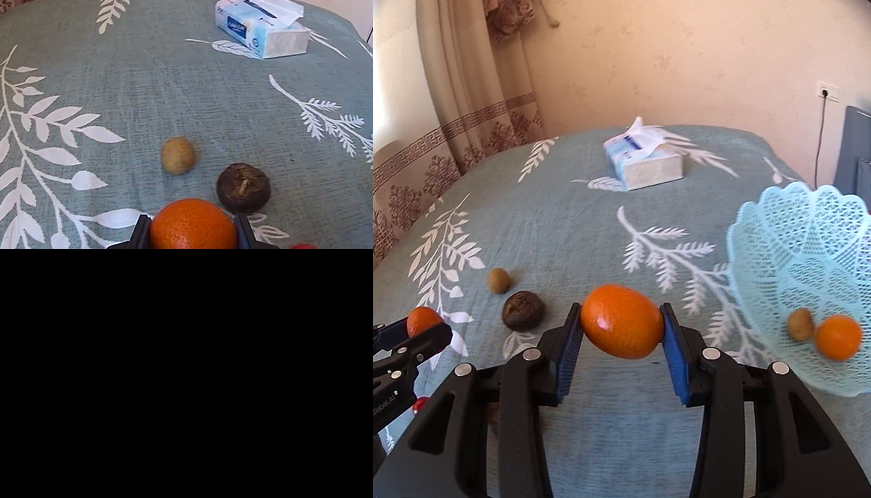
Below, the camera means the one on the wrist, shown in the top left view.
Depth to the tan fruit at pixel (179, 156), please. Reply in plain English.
Roughly 20.3 centimetres from the viewpoint.

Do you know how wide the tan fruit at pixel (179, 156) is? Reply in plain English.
My estimate is 2.7 centimetres.

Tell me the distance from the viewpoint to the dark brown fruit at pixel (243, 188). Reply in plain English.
I'd estimate 18.3 centimetres.

